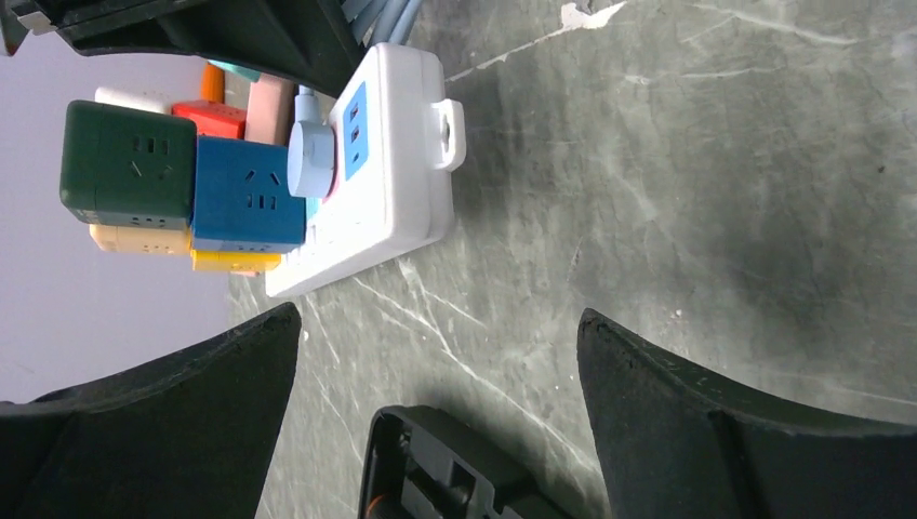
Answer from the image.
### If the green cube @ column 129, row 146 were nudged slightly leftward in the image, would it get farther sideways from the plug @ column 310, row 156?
yes

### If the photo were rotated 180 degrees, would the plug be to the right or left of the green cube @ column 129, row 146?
left

